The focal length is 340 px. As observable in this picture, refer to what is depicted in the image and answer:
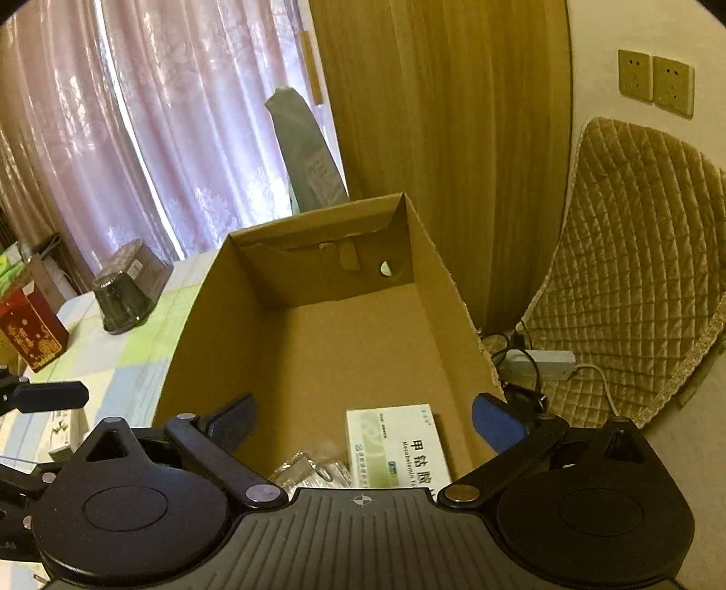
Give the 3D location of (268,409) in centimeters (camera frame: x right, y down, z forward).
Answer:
(-9.8, 9.9, 33.4)

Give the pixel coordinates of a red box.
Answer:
[32,331]

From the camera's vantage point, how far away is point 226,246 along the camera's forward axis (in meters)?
0.35

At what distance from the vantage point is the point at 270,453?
0.30m

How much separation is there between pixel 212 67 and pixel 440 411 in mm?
1424

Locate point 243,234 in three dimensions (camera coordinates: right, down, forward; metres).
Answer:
(-0.136, -0.091, 0.364)

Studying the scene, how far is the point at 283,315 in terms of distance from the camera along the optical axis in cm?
43.5

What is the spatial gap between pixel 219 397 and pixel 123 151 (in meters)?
1.45

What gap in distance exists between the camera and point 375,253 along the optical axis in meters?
0.40

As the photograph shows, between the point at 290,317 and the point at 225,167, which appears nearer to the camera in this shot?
the point at 290,317

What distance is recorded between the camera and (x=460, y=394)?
0.882ft

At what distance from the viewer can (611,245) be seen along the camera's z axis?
0.47 m

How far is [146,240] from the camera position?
1.37m

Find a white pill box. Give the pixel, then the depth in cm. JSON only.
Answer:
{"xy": [397, 447], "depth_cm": 25.0}

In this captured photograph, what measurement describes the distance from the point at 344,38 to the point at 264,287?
42.2cm

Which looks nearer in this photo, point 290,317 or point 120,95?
point 290,317

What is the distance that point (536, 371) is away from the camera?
2.028 feet

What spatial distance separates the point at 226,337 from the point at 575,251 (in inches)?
25.01

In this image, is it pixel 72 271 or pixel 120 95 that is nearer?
pixel 120 95
